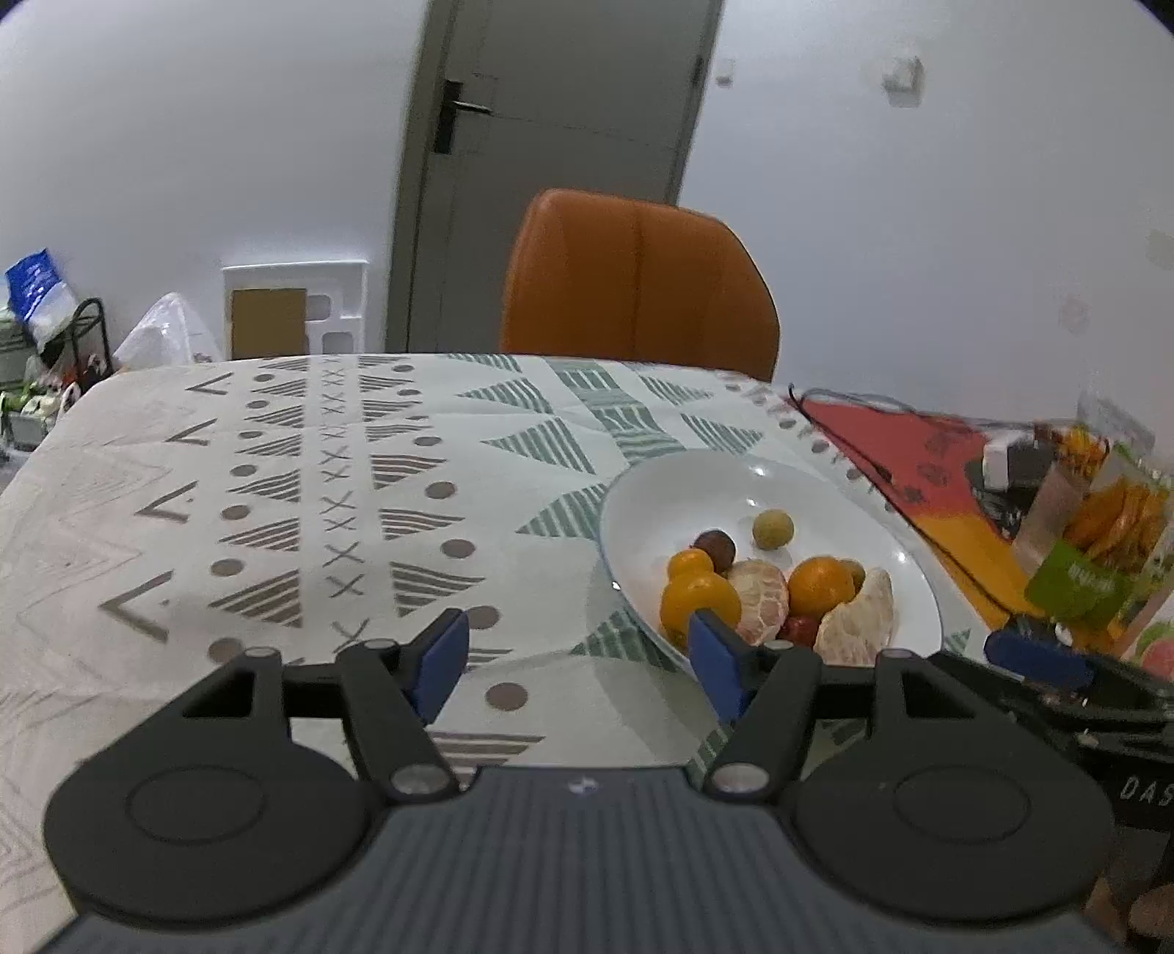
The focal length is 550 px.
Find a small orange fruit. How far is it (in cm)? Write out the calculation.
Location: (687, 591)
Opposite edges: (660, 617), (736, 591)
Size in pixels = sqrt((736 - 660)^2 + (617 - 591)^2) = 80 px
Physical size ≈ 3.7 cm
Distance from the camera = focal length * physical size / size in pixels = 550 * 3.7 / 80 = 25.4 cm
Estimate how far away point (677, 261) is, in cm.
80.0
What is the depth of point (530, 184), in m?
1.458
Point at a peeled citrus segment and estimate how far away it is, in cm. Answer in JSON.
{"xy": [760, 584], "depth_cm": 27.8}
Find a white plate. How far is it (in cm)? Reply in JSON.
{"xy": [658, 505], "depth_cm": 32.1}
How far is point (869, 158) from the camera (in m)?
0.885
